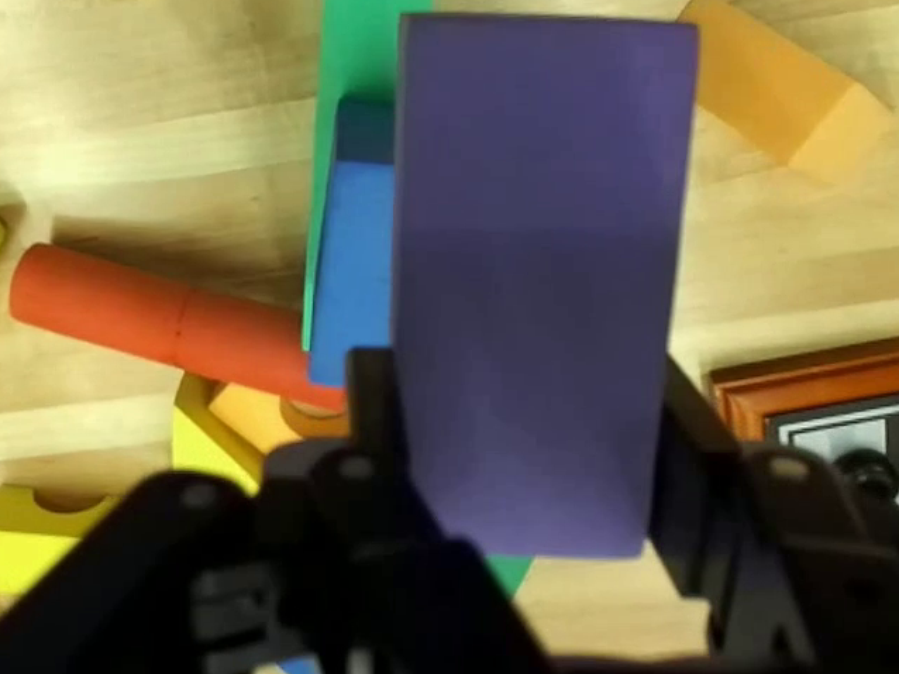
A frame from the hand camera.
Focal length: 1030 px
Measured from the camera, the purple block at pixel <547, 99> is 13.2 cm away.
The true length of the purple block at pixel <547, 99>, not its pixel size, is 7.4 cm.
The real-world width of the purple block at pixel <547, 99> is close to 3.7 cm.
